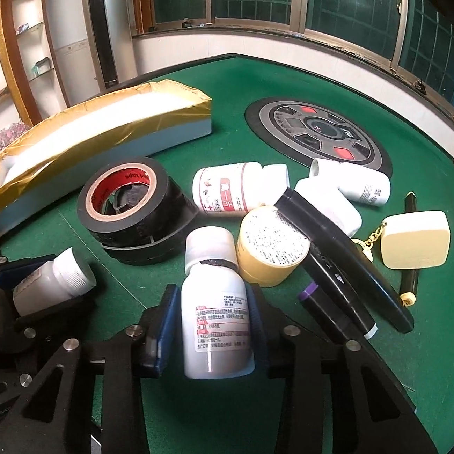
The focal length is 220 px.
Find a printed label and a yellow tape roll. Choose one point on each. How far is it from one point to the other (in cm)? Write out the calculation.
Printed label: pixel (215, 314), depth ≈ 9.3 cm
Yellow tape roll: pixel (271, 244), depth ≈ 11.3 cm
Offset in the image plane ≈ 4.4 cm
Depth offset = 11.3 − 9.3 = 2.0 cm
Distance = √(offset in the image plane² + depth offset²) = √(4.4² + 2.0²) = 4.8 cm
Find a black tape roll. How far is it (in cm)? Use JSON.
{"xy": [131, 213], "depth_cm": 11.4}
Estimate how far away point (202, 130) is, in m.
0.219
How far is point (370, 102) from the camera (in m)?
0.385
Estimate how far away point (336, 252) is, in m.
0.108
